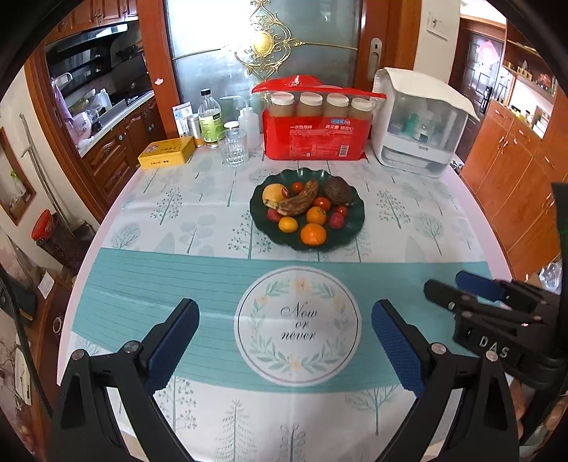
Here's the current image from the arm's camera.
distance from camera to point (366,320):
0.328m
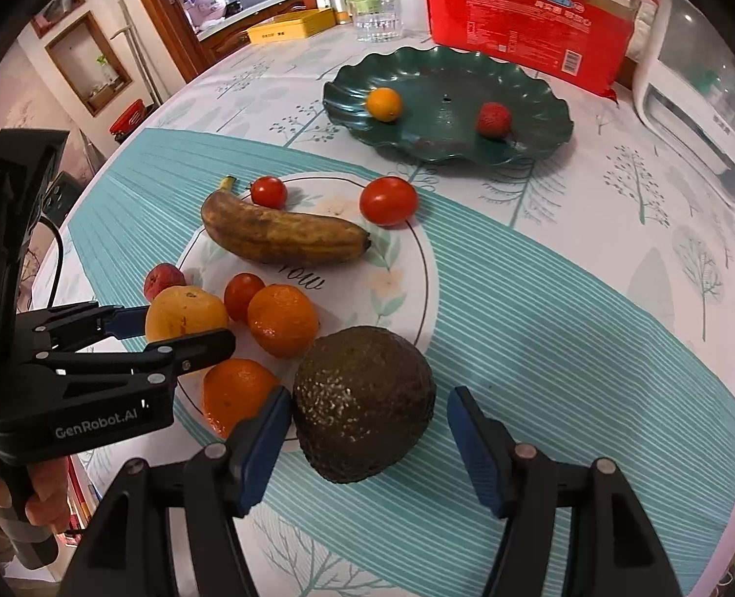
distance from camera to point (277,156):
0.243m
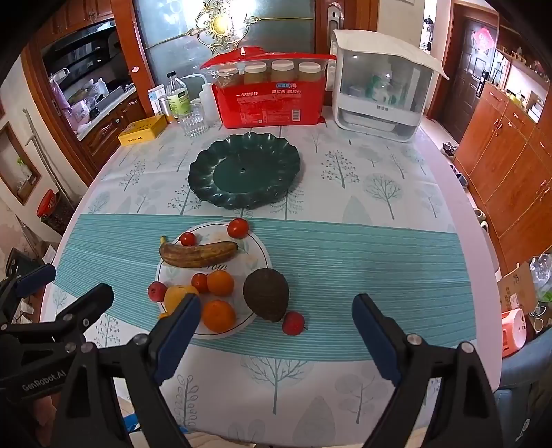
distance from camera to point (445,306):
0.266m
